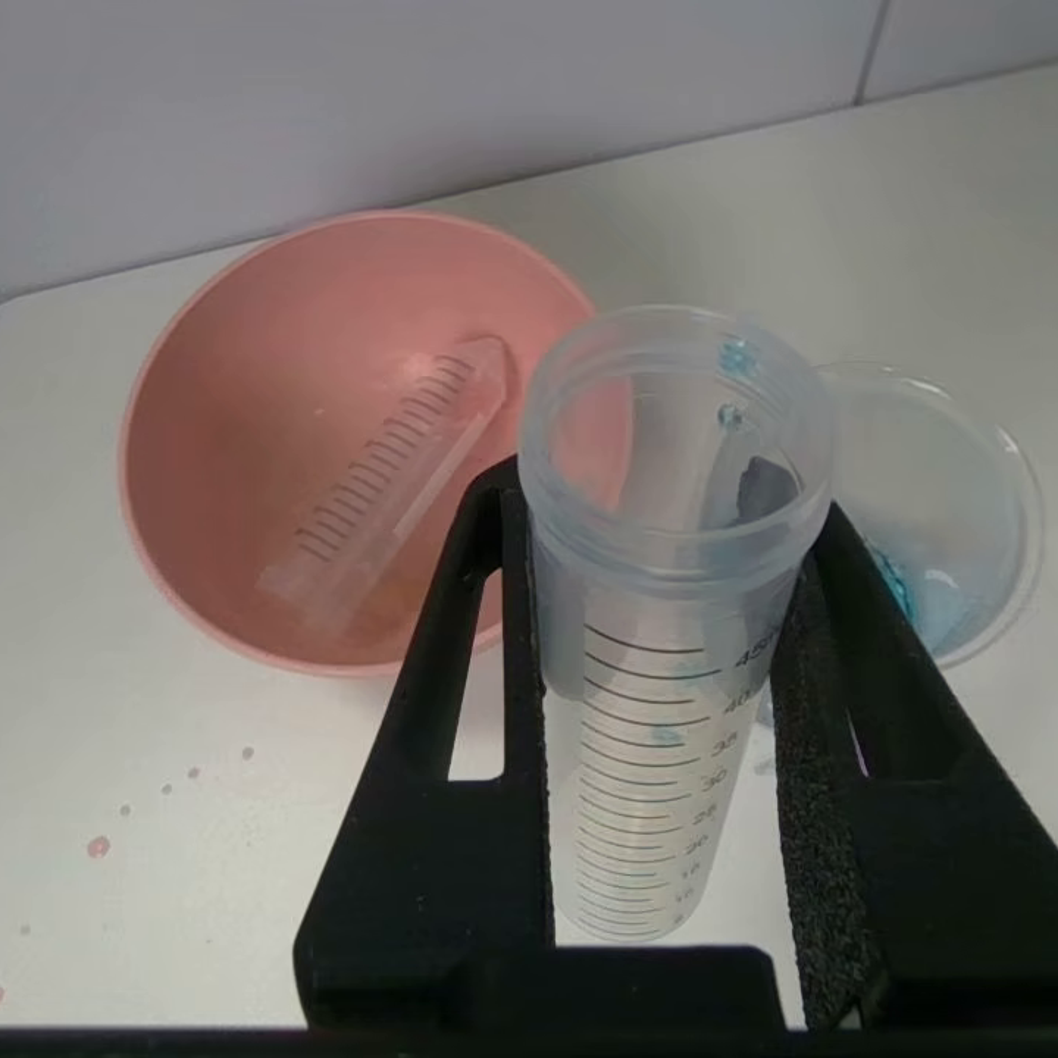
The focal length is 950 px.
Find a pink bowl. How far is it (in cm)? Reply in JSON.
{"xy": [260, 398], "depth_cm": 32.3}
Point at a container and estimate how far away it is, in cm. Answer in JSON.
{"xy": [639, 545], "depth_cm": 9.7}
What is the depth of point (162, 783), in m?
0.33
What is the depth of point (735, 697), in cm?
11.7
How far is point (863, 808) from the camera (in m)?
0.07
